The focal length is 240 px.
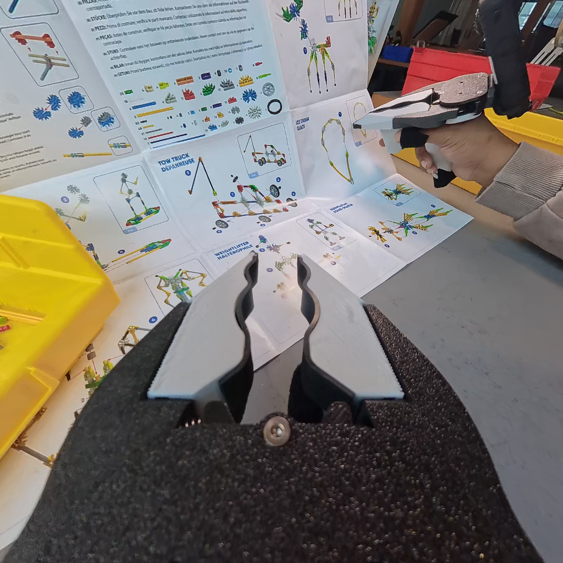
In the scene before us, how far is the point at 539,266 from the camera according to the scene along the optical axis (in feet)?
0.989

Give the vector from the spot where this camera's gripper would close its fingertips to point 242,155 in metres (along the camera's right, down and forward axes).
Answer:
(-0.050, -0.148, 0.153)

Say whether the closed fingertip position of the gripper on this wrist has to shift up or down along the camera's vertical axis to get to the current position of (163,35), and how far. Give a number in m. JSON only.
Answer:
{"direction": "up", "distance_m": 0.209}

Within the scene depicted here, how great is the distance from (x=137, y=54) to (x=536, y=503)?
1.453ft

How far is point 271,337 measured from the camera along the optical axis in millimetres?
199

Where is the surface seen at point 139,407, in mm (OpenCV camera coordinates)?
(-36, 32, 60)

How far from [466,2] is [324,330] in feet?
19.867

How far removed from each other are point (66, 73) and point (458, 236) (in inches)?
18.11

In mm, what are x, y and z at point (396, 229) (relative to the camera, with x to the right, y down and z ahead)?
(159, -72, 328)

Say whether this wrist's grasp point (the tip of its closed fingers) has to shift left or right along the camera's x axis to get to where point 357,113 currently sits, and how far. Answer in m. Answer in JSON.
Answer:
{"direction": "right", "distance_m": 0.122}

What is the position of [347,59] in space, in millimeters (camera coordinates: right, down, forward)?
(96, -321, 343)

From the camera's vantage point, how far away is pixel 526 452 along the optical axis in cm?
15.9

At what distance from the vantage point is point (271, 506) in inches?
1.65

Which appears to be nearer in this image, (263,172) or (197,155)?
(197,155)

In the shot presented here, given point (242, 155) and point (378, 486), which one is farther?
point (242, 155)

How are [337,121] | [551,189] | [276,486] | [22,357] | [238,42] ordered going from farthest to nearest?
[337,121] → [551,189] → [238,42] → [22,357] → [276,486]

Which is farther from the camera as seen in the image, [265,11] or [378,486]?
[265,11]

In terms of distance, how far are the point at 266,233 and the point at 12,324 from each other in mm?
241

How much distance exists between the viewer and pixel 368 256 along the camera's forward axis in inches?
11.22

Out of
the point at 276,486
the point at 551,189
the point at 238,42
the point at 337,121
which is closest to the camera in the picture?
the point at 276,486

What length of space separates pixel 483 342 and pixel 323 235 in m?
0.197

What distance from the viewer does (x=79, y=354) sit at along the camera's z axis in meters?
0.156

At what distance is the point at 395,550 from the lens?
38 millimetres

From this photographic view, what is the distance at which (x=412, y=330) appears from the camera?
218 mm

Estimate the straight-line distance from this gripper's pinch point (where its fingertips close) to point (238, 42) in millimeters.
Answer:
262

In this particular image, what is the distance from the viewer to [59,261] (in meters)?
0.154

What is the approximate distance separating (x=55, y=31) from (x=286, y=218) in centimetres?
25.3
